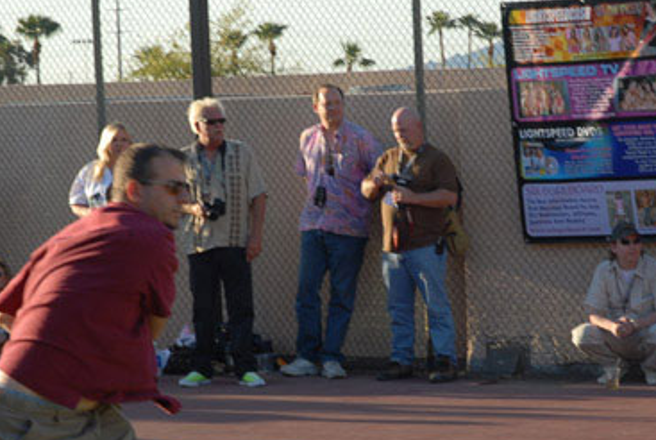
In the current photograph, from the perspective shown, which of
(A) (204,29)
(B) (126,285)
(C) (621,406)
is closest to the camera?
(B) (126,285)

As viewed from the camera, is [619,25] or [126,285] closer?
[126,285]

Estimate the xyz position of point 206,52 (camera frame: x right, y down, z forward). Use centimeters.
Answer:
(-105, -144, 1482)

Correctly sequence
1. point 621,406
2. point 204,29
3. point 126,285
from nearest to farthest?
point 126,285
point 621,406
point 204,29

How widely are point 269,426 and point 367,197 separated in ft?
9.29

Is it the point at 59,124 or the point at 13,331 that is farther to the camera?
the point at 59,124

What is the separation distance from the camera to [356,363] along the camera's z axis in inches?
590

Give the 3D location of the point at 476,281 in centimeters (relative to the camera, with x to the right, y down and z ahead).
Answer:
(125, 52, 1436)

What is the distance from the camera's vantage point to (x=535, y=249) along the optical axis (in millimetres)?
14140

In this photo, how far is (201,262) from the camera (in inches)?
562

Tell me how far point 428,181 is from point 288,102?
1851 millimetres

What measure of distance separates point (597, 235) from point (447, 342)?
4.97 ft

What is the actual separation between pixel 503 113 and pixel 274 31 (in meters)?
2.44

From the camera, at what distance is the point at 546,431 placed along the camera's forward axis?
11332 mm

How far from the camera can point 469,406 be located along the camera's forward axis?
12.7 meters

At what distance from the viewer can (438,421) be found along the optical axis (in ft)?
39.4

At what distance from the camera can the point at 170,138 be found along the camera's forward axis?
15.7 metres

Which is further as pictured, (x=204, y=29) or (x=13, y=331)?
(x=204, y=29)

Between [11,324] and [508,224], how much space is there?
28.1 feet

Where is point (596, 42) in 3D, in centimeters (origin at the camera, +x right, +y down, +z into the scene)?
(215, -143, 1362)

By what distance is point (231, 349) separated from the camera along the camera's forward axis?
566 inches

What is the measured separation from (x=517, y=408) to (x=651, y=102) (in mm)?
2802

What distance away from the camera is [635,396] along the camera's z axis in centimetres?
1290
